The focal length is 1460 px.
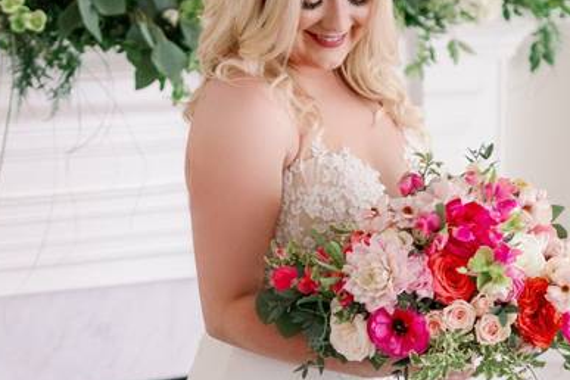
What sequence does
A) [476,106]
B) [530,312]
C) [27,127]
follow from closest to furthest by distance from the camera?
[530,312] < [27,127] < [476,106]

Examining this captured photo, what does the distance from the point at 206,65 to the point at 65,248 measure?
1009 millimetres

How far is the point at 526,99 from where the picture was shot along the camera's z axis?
4001 mm

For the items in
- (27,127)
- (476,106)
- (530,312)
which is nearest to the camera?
(530,312)

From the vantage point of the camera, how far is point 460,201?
2.25 m

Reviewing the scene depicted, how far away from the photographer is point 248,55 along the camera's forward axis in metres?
2.38

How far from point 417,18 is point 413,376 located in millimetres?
1344

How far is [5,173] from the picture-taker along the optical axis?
10.6ft

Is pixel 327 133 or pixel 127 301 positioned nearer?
pixel 327 133

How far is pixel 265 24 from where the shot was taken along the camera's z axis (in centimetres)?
236

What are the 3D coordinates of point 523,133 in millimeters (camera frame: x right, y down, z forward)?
(643, -155, 4019)

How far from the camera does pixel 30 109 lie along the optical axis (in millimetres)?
3175

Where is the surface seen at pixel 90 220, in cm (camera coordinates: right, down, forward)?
(-45, 7, 334)

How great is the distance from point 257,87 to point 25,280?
1.13 m

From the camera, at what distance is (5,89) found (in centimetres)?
313

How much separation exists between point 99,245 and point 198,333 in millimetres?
397

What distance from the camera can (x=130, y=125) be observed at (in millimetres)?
3345

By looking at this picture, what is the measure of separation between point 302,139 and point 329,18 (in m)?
0.21

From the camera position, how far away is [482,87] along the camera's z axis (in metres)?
3.83

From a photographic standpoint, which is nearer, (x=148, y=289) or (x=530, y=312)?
(x=530, y=312)

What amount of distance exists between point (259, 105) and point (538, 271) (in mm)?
505

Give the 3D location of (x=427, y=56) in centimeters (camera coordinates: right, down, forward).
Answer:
(34, -32, 354)

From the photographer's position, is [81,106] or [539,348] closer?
[539,348]
